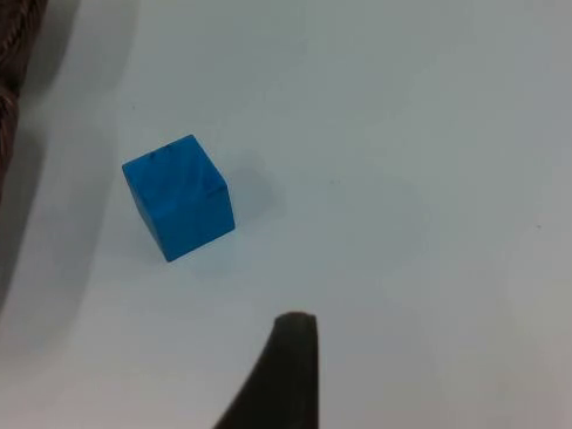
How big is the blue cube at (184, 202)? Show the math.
Real size ≈ 6.6 cm
Opposite edges: (158, 149), (205, 243)
Size in pixels = √((205 − 158)² + (243 − 149)²) = 105 px
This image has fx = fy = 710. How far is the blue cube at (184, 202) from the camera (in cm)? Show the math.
Distance from the camera = focal length × real size / size in pixels = 710 × 6.6 / 105 = 44.6 cm
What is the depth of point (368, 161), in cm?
50.0
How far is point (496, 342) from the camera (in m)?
0.41
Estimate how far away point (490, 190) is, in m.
0.48
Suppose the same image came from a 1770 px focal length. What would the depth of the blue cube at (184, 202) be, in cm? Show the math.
Distance from the camera = focal length × real size / size in pixels = 1770 × 6.6 / 105 = 111.3 cm
